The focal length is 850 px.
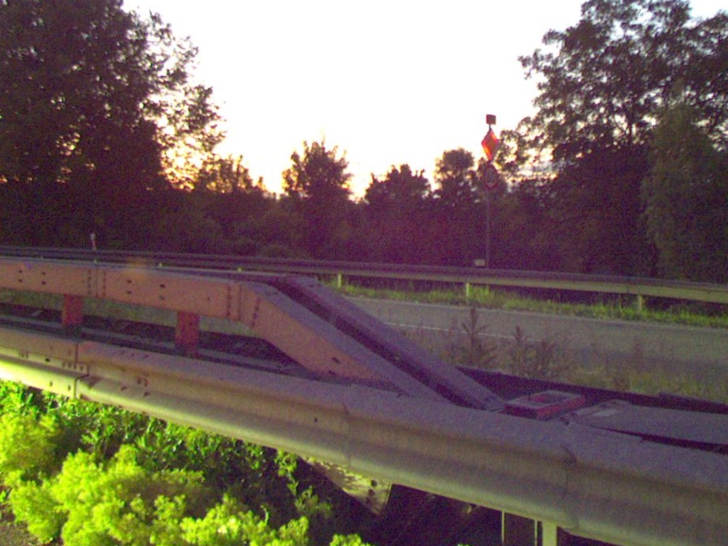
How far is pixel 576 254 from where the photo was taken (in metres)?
32.5

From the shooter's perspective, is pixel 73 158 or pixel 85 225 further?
pixel 85 225

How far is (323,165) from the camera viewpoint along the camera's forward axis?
40.1 meters

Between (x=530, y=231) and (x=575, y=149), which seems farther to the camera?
(x=530, y=231)

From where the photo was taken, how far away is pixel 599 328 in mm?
13932

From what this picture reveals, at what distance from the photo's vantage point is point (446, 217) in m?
36.2

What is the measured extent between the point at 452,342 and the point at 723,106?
22.8 meters

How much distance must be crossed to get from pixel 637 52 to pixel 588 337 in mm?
24517

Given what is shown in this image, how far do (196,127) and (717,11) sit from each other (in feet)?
71.3

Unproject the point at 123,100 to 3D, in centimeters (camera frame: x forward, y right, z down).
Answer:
(3251, -927, -648)

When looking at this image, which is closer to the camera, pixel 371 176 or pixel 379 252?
pixel 379 252

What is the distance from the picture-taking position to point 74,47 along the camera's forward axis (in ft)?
115

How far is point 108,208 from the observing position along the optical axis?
3770cm

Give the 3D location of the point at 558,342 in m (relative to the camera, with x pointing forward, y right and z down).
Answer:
(11.82, 2.71, 0.92)

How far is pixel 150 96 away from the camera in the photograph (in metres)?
32.7

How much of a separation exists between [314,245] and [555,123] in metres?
13.9

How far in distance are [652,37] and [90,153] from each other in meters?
22.5

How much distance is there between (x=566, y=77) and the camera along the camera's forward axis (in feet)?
116

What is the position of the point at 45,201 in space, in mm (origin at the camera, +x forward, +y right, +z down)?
(38678, -14404, -3217)

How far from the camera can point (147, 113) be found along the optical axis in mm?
37252

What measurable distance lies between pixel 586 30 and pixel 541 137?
6598mm

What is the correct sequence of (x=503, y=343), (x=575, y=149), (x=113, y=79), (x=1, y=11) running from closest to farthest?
(x=503, y=343) → (x=575, y=149) → (x=113, y=79) → (x=1, y=11)

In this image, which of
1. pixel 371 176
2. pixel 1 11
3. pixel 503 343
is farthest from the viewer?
pixel 371 176
